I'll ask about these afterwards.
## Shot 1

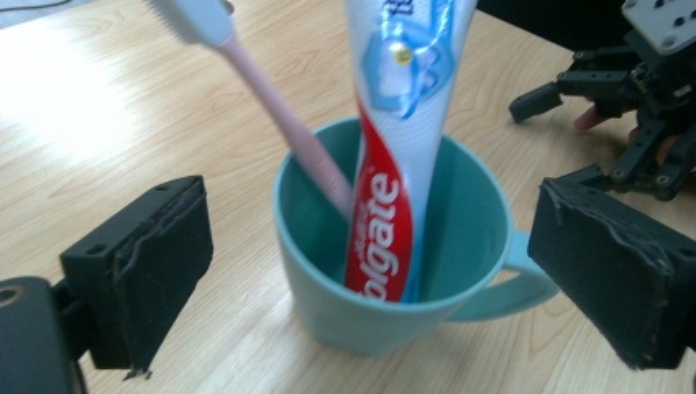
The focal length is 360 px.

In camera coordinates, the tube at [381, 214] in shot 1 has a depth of 0.132 m.
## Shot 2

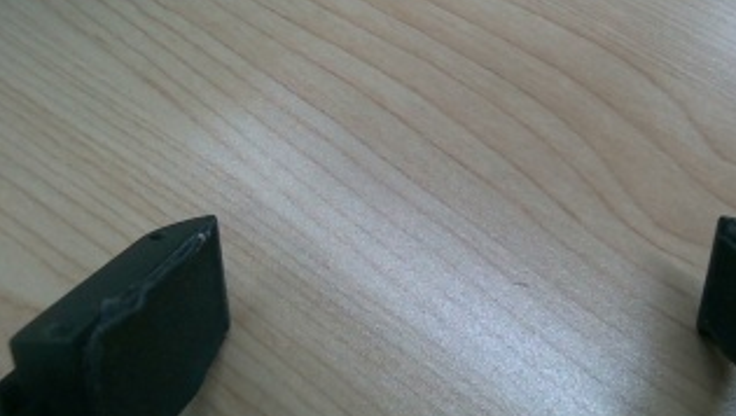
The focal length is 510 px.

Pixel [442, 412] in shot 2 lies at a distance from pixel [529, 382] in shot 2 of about 0.017 m.
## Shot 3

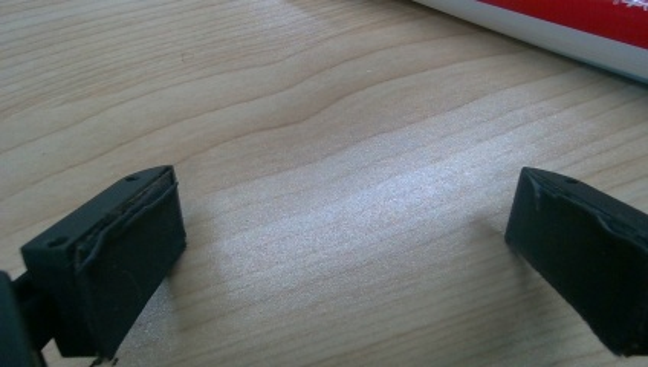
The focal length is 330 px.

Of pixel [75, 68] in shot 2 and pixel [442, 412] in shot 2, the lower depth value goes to pixel [442, 412] in shot 2.
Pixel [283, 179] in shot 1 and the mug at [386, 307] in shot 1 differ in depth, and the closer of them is the mug at [386, 307] in shot 1.
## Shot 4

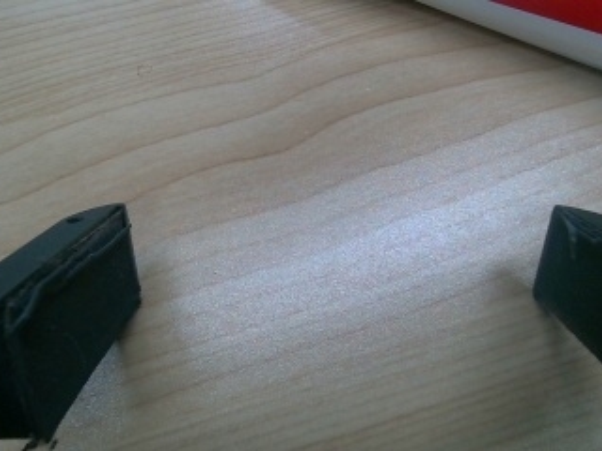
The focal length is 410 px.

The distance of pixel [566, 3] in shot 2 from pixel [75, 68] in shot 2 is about 0.129 m.
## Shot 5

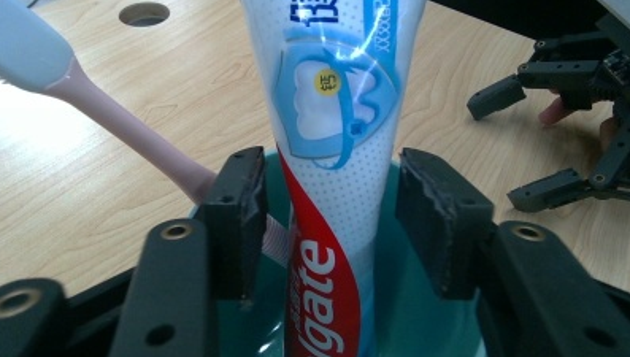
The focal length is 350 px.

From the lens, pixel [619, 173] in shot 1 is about 0.233 m away.
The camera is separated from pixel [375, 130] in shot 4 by 0.116 m.
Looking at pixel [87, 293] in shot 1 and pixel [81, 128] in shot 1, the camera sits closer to pixel [87, 293] in shot 1.
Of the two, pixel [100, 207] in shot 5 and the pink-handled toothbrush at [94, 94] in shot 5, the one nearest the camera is the pink-handled toothbrush at [94, 94] in shot 5.
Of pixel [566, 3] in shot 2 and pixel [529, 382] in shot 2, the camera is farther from pixel [566, 3] in shot 2.
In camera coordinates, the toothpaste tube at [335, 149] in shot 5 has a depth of 0.080 m.
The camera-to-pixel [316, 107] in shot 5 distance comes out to 0.078 m.
